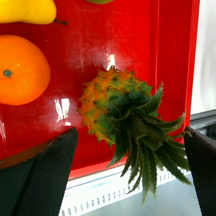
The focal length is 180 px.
How much does the wrist need to advance for the fingertips to be even with the pineapple at column 115, row 105? 18 millimeters
Relative to the hand, does the pineapple at column 115, row 105 fall on the left or right? Left
